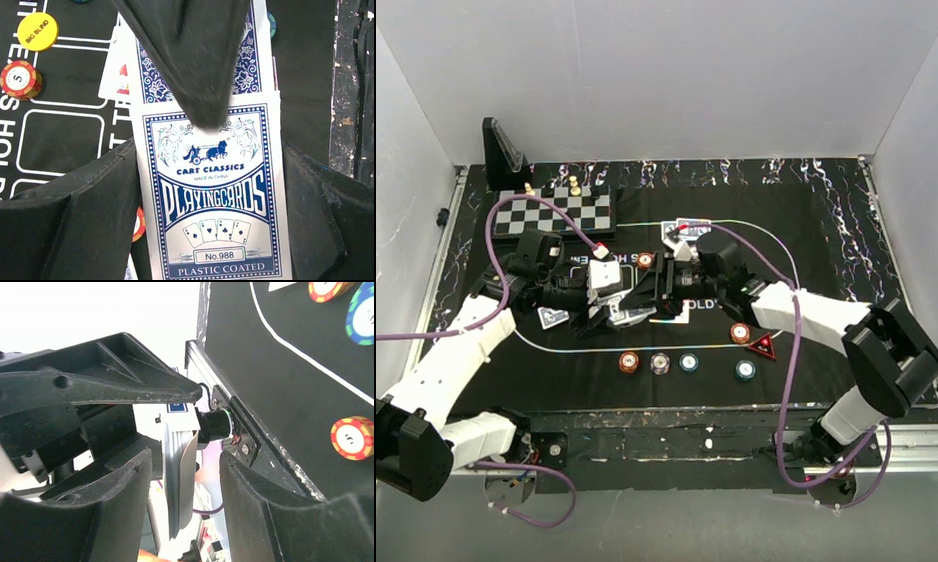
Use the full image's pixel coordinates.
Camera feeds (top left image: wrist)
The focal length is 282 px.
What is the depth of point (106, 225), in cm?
5.5
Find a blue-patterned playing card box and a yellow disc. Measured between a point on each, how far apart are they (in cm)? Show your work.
Blue-patterned playing card box: pixel (213, 200), depth ≈ 12.1 cm
Yellow disc: pixel (38, 31), depth ≈ 32.9 cm
Difference across the image ≈ 24.8 cm
Depth difference = 32.9 - 12.1 = 20.8 cm
Straight-line distance = √(difference across the image² + depth difference²) = √(24.8² + 20.8²) = 32.4 cm
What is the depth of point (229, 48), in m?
0.10
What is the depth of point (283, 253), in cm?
6.1
